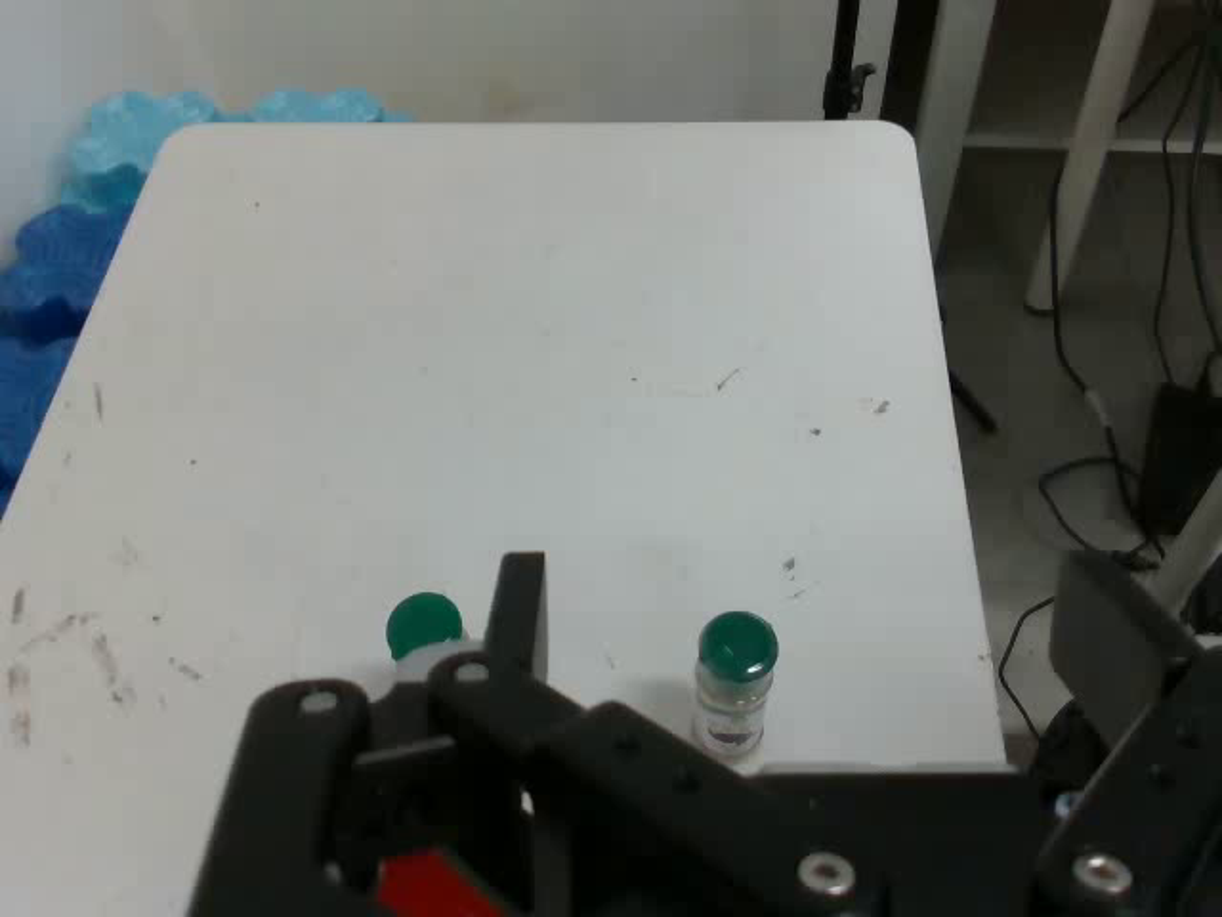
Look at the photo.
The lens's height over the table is 589 mm.
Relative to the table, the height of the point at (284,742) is 475 mm.
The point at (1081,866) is 488 mm above the table.
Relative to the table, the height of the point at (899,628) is 0 mm.
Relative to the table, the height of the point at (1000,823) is 477 mm.
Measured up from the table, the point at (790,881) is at 492 mm.
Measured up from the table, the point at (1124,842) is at 486 mm.
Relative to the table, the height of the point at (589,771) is 480 mm.
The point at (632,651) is 0 mm above the table.
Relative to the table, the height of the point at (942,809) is 476 mm.
